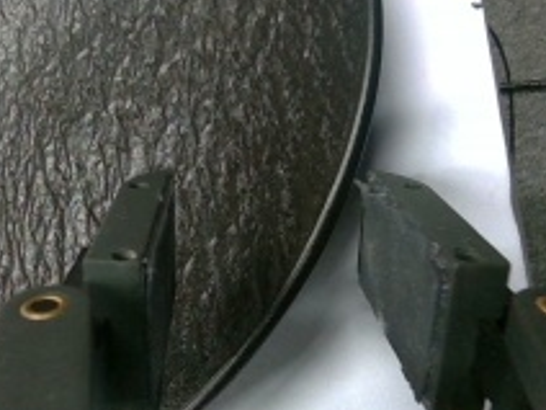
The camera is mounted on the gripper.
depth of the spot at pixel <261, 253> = 119 millimetres
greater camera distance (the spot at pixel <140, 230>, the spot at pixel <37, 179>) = the spot at pixel <37, 179>
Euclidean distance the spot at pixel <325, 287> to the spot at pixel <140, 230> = 60 millimetres
